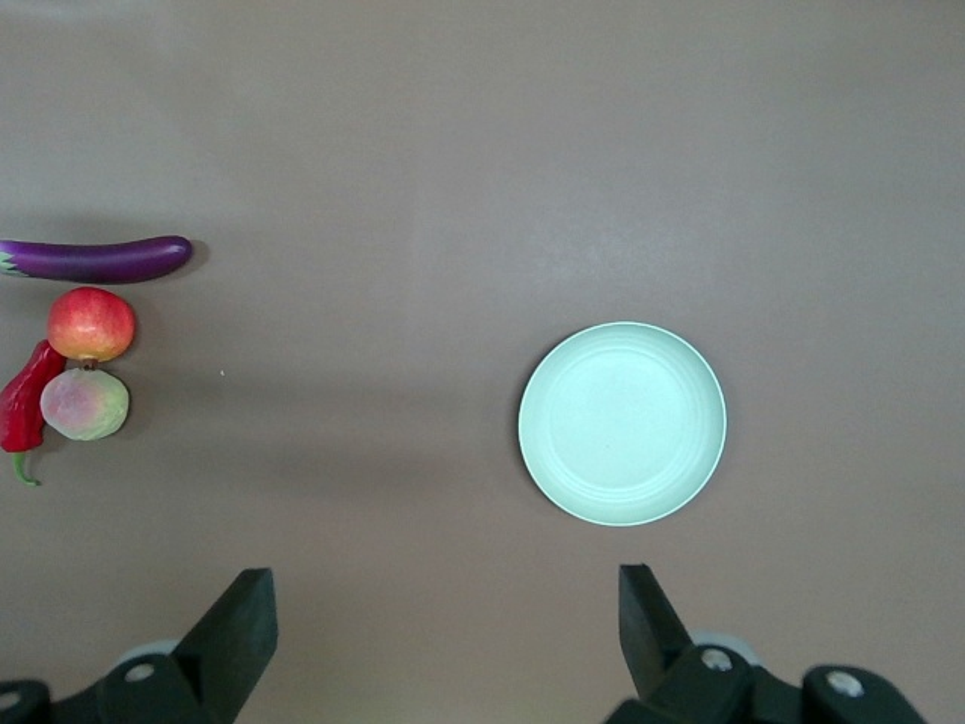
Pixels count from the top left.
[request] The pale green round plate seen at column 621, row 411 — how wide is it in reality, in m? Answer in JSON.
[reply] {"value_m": 0.224}
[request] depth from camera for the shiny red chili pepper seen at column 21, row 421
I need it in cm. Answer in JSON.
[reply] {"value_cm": 61.6}
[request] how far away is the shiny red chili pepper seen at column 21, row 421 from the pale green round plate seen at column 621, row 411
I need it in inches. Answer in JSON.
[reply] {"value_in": 25.4}
